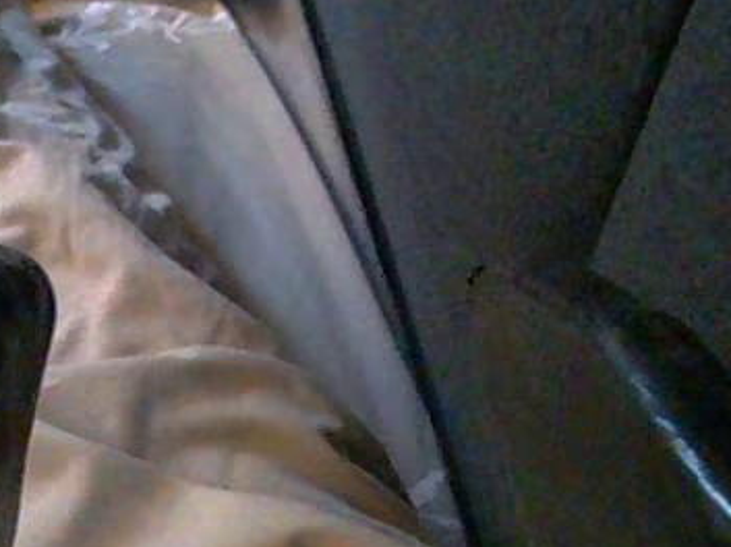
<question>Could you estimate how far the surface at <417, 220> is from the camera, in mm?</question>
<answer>371mm</answer>
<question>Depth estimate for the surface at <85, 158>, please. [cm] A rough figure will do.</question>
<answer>33cm</answer>
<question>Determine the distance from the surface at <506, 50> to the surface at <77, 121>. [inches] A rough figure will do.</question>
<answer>8in</answer>
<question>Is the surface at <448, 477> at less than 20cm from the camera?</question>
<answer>Nope</answer>
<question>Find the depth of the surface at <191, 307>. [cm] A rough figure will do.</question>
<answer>28cm</answer>
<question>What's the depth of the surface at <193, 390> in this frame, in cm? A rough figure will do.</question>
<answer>25cm</answer>
